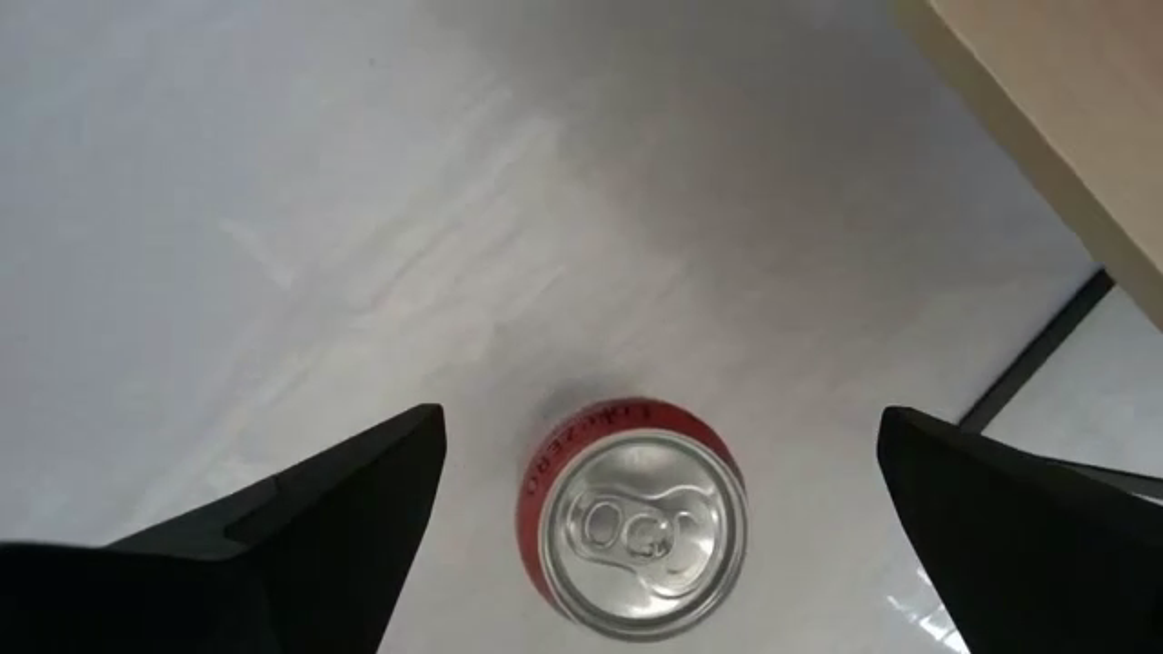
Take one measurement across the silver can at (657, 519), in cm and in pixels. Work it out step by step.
Actual size ≈ 6.0 cm
Opposite edges: (518, 519), (745, 519)
Size in pixels = 745 - 518 = 227 px
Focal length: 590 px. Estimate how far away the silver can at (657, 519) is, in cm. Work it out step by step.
Distance from the camera = focal length × actual size / size in pixels = 590 × 6.0 / 227 = 15.6 cm
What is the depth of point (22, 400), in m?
0.240
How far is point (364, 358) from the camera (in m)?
0.257
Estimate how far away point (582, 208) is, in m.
0.270
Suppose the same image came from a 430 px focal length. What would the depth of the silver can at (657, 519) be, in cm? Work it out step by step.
Distance from the camera = focal length × actual size / size in pixels = 430 × 6.0 / 227 = 11.4 cm
